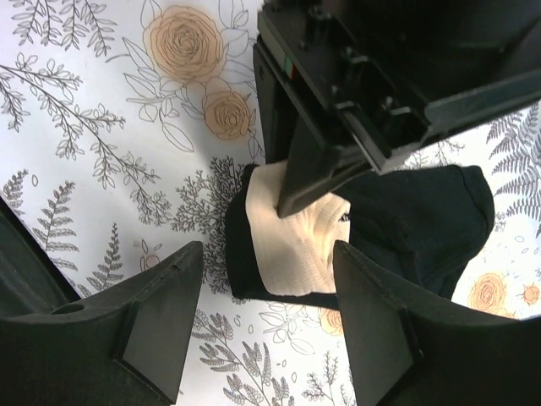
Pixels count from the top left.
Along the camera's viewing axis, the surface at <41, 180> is 157 millimeters out.
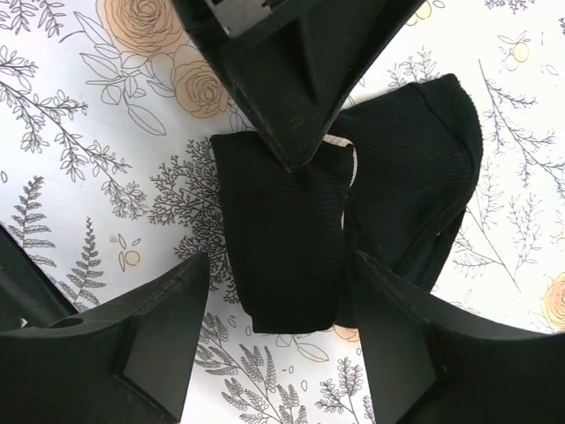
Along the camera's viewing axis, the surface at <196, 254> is 140 millimeters out.
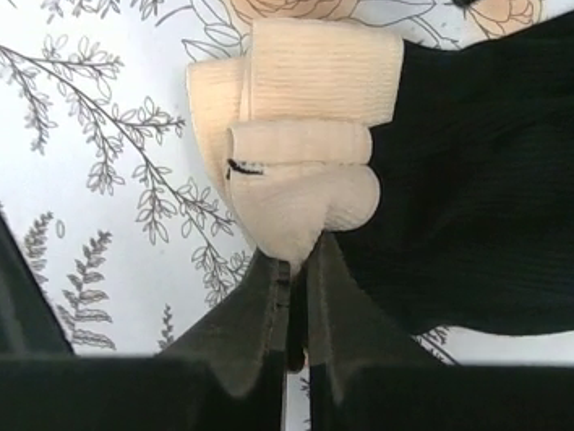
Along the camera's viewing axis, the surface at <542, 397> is 34 millimeters out.
